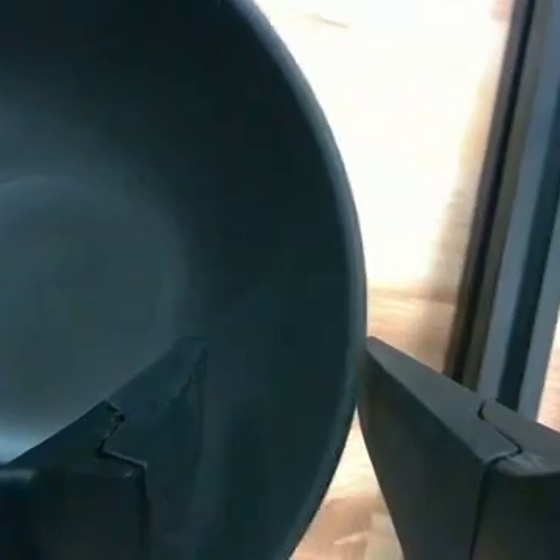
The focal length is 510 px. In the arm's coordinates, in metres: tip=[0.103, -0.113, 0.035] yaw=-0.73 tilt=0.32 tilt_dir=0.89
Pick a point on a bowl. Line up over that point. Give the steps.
Bowl: at (14, 234)
Going straight down, the gripper lands at: (281, 334)
Gap right in the picture ≈ -0.080 m
Gap up in the picture ≈ 0.030 m
Picture right, in the arm's axes = (cos(yaw), sin(yaw)) = (cos(-0.73), sin(-0.73)) = (0.745, -0.667)
Picture up, in the arm's axes = (-sin(yaw), cos(yaw)) = (0.667, 0.745)
Move = gap right × picture right + gap up × picture up = -0.080 × (0.745, -0.667) + 0.030 × (0.667, 0.745) = (-0.040, 0.076) m
Target = tip + move = (0.103, -0.113) + (-0.040, 0.076) = (0.063, -0.037) m
Length of the move = √((-0.040)² + 0.076²) = 0.086 m
Already lined up (within 0.02 m)? 0.086 ≥ 0.02, so no
